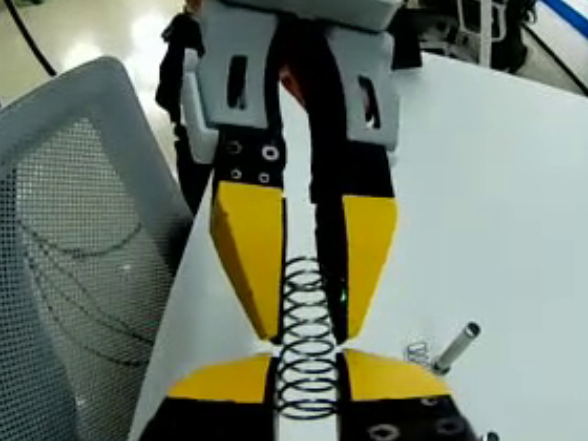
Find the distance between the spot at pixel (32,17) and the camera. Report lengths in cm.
About 234.5 cm.
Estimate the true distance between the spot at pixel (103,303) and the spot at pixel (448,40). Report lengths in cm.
About 265.8 cm.
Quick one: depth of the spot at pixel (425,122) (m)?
About 0.586 m.
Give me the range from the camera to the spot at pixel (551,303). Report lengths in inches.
About 15.0 in.
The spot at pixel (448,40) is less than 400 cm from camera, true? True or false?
True.
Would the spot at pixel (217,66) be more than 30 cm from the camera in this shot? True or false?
False.
